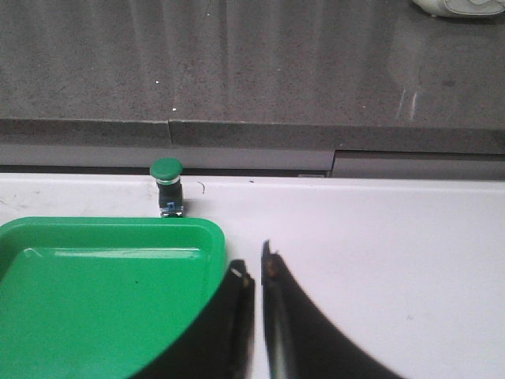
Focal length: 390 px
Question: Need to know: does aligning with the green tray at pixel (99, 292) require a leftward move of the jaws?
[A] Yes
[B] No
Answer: [A]

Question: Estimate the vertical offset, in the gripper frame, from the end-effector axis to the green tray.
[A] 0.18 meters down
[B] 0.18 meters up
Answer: [A]

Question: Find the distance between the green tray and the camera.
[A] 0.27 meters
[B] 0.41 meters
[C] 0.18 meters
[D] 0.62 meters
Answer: [B]

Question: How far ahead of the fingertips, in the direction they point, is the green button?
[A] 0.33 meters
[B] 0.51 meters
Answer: [A]

